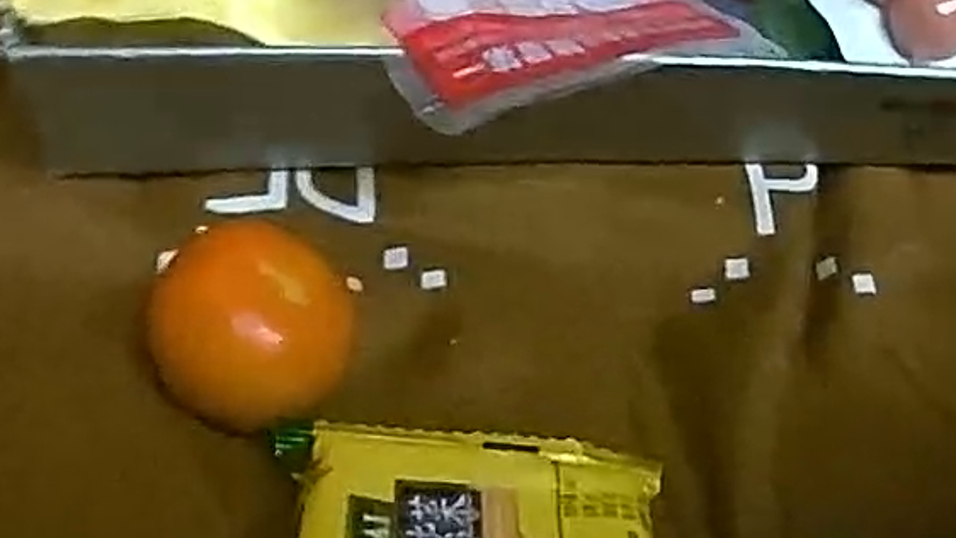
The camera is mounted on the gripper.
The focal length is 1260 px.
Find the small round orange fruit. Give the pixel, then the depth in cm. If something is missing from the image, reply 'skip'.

(252, 324), 19.1 centimeters

